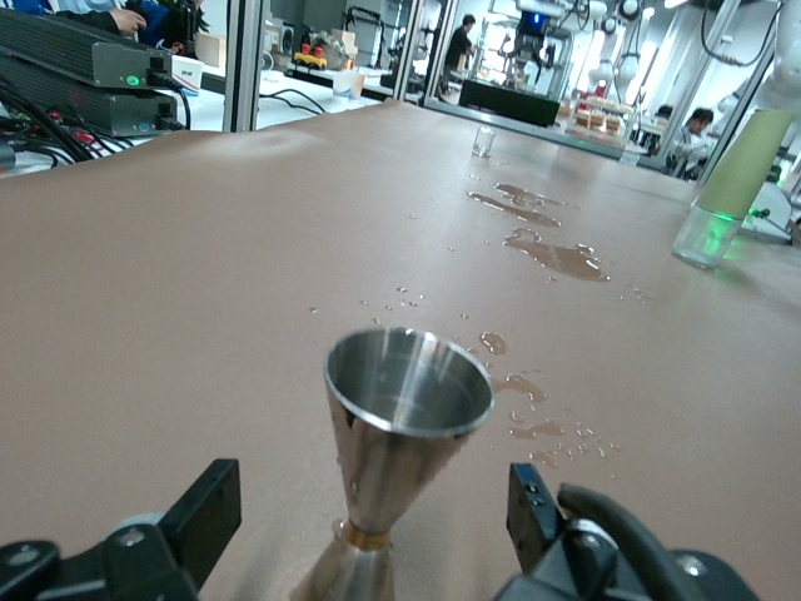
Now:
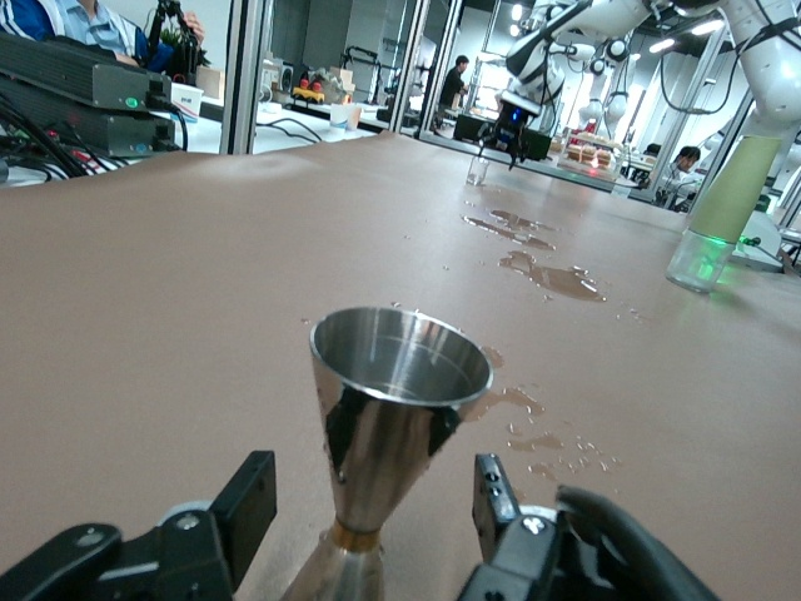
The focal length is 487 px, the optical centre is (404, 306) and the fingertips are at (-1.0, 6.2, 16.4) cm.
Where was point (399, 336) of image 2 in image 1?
[408, 353]
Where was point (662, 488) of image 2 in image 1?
[658, 473]
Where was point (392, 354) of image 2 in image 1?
[401, 371]
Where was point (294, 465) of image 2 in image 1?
[307, 456]
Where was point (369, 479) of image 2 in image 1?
[379, 491]
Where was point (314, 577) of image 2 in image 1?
[330, 569]
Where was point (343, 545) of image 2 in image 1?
[355, 543]
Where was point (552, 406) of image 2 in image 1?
[554, 392]
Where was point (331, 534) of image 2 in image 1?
[344, 532]
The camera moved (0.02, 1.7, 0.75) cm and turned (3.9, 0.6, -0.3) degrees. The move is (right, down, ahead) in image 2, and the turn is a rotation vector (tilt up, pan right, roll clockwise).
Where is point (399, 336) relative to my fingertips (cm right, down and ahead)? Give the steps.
Same point in image 1: (408, 353)
Lens distortion: small
With the camera's turn undone = (408, 353) rotated by (-3.9, -0.6, 0.3) degrees = (403, 387)
Disparity in y = 387 - 336 = 51 px
Pixels from centre = 387 - 306 = 81 px
Depth = (focal length × move down - pixels from centre × move ahead) / disparity = (487 × 1.7 - 81 × 0.75) / 51 = (827.9 - 60.75) / 51 = 767.15 / 51 = 15.0 cm
Right of the camera = (x - centre x) × depth / focal length = (399 - 404) × 15.0 / 487 = -0.2 cm
Down from the camera = (y - centre y) × depth / focal length = (336 - 306) × 15.0 / 487 = 0.9 cm
Offset = (right, down, depth) - fingertips = (-0.2, 0.9, 15.0) - (-1.0, 6.2, 16.4) = (0.8, -5.3, -1.4) cm
If I closed now, would that point be between the fingertips? no
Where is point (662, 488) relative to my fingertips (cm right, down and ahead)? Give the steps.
Same point in image 1: (658, 473)
Lens distortion: small
With the camera's turn undone = (658, 473) rotated by (-3.9, -0.6, 0.3) degrees = (657, 511)
Disparity in y = 511 - 488 = 23 px
Pixels from centre = 511 - 306 = 205 px
Depth = (focal length × move down - pixels from centre × move ahead) / disparity = (487 × 1.7 - 205 × 0.75) / 23 = (827.9 - 153.75) / 23 = 674.15 / 23 = 29.3 cm
Right of the camera ≈ 15.7 cm
Down from the camera ≈ 11.1 cm
Offset = (right, down, depth) - fingertips = (15.7, 11.1, 29.3) - (-1.0, 6.2, 16.4) = (16.7, 4.9, 12.9) cm
If I closed now, would that point be between the fingertips? no
